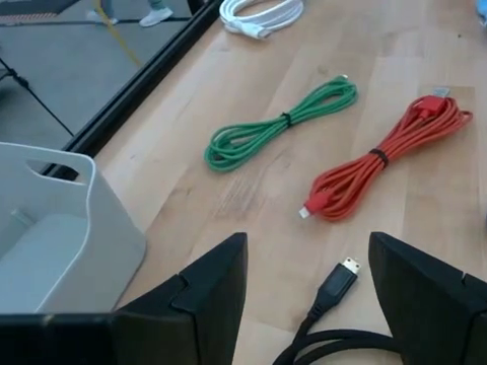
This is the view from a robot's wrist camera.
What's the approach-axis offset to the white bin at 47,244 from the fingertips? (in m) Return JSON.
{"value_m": 0.140}
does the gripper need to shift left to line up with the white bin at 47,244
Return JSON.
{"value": true}
